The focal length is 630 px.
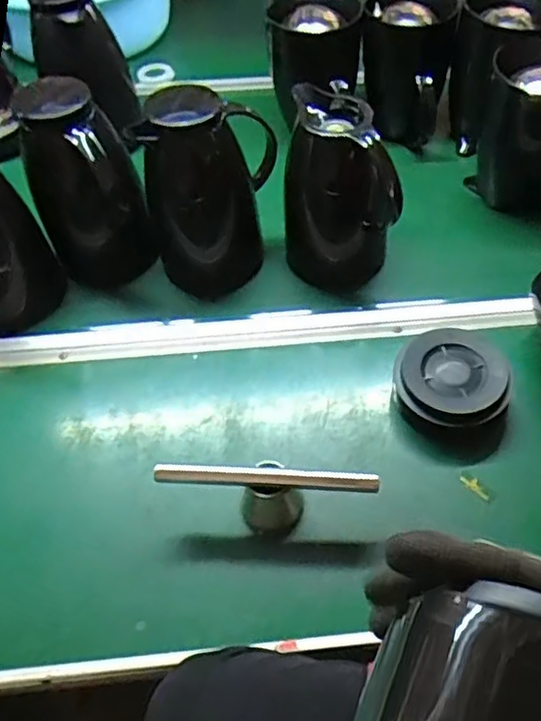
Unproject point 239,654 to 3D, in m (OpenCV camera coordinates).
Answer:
(-0.025, 0.243, 0.515)

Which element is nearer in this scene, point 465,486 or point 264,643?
point 264,643

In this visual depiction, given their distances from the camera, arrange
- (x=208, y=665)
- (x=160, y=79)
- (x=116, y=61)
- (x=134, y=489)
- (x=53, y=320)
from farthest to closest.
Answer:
(x=160, y=79), (x=116, y=61), (x=53, y=320), (x=134, y=489), (x=208, y=665)

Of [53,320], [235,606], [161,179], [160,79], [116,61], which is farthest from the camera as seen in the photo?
[160,79]

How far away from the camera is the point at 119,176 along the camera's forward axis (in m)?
0.70

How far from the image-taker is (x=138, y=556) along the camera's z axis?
23.35 inches

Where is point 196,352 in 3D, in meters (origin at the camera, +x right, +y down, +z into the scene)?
(-0.084, -0.008, 0.741)

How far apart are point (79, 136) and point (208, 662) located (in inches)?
20.49

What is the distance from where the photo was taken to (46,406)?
71.9cm

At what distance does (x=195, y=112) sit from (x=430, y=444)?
44.5 centimetres

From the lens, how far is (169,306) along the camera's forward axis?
2.647ft

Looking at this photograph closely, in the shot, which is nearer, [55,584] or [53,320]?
[55,584]

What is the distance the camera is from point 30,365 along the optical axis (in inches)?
29.21

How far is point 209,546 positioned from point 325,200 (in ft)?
1.36

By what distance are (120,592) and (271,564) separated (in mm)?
137

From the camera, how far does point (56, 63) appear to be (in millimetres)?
895

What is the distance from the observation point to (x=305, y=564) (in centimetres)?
57.6

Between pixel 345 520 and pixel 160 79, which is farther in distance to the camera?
pixel 160 79

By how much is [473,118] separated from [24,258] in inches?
25.68

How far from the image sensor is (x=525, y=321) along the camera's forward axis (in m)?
0.72

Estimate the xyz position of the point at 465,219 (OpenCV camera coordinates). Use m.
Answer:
(0.260, -0.187, 0.819)

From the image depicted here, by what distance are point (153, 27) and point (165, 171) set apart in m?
0.71

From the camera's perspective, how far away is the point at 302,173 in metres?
0.73
